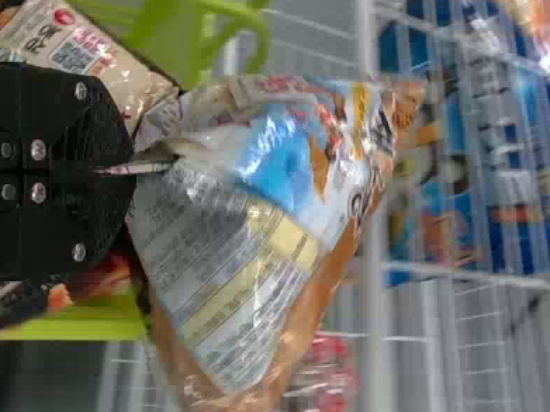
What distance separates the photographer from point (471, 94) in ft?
1.42

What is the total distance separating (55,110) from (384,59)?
1.332 ft

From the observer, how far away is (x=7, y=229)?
0.426 feet

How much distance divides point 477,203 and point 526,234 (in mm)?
42

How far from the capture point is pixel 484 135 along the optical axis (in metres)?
0.42

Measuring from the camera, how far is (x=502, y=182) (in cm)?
41.1

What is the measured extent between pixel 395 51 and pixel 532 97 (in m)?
0.13

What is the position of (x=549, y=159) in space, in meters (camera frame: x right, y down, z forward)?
(0.211, -0.036, 0.409)

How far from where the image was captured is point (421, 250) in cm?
44.8

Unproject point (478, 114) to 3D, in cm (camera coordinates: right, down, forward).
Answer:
(16.2, -7.3, 42.6)

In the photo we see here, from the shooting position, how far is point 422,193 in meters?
0.45

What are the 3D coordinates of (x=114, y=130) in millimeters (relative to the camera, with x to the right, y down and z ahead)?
(-47, -23, 167)

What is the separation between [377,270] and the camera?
271 millimetres

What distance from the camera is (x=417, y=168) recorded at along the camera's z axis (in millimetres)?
454

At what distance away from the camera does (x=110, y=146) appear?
0.17 m

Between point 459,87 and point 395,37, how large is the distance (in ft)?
0.28
